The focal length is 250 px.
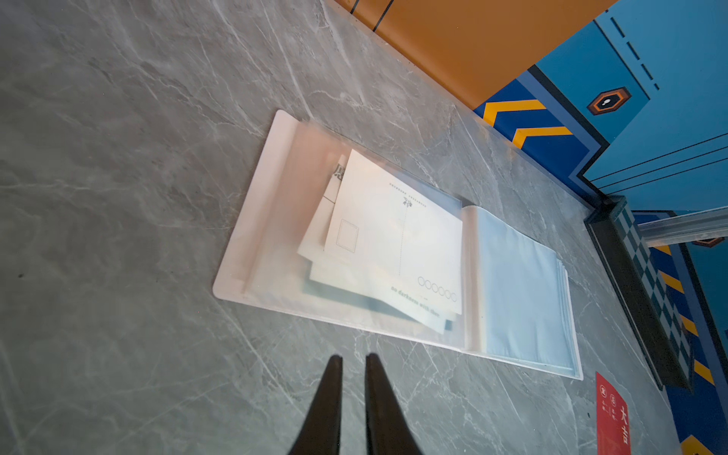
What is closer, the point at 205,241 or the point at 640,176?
the point at 205,241

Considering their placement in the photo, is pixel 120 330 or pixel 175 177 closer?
pixel 120 330

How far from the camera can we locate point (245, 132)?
0.644ft

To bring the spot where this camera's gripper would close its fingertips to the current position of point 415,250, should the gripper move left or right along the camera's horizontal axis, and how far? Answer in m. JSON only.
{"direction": "right", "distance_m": 0.053}

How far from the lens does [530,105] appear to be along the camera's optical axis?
405 millimetres

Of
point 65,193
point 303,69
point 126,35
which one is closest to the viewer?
point 65,193

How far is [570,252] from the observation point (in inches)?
16.95

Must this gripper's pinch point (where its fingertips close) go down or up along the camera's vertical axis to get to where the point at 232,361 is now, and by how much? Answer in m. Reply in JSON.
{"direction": "down", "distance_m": 0.028}

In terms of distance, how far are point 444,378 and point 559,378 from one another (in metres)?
0.20

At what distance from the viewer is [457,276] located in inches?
9.64

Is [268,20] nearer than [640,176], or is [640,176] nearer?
[268,20]

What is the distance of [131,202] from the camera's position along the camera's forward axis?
0.491 ft

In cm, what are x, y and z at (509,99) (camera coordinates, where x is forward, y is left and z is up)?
(40.0, -24.1, 18.3)

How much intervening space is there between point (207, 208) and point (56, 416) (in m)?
0.11

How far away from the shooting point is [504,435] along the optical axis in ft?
0.82

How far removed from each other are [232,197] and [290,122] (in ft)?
0.26

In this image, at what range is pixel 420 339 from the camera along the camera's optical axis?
0.21 meters

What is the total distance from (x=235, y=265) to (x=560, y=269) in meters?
0.43

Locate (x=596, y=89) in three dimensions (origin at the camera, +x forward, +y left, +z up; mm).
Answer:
(365, -345, 181)

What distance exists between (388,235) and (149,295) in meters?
0.16

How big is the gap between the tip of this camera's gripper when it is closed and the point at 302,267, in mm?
101

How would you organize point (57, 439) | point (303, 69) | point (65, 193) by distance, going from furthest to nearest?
point (303, 69), point (65, 193), point (57, 439)

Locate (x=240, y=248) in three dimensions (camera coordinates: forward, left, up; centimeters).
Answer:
(17.2, 7.8, -1.6)

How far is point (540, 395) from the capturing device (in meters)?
0.29

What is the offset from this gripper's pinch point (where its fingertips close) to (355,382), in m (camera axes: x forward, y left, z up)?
(0.094, 0.001, -0.060)

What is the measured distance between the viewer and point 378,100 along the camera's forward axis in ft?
0.93

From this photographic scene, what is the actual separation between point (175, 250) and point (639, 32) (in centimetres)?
52.1
